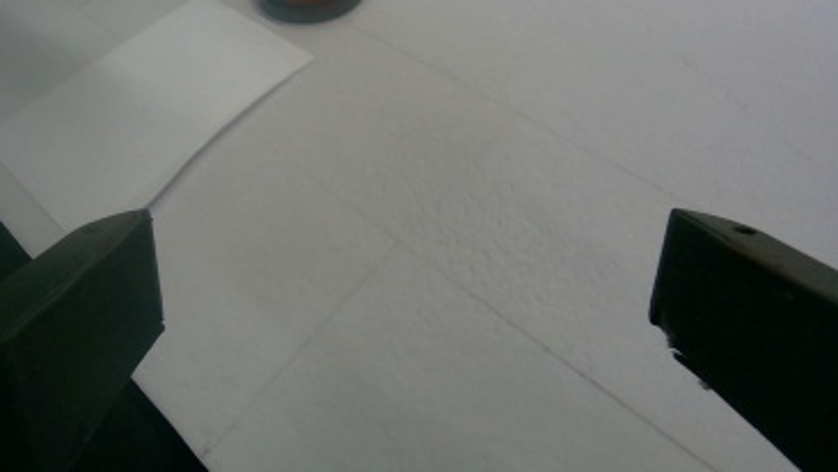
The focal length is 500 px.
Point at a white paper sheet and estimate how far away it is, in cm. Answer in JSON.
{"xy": [95, 145], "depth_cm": 24.7}
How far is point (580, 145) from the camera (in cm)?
22.9
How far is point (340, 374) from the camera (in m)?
0.18
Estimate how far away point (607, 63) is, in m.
0.26
